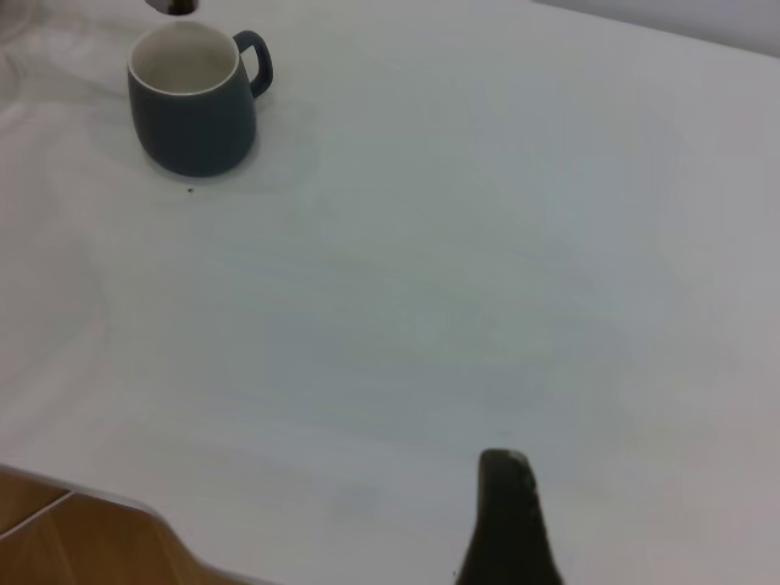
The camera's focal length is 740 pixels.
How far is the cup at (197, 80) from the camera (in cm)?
56.2
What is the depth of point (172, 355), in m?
0.516
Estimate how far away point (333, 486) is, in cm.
47.3
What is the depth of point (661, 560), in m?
0.460
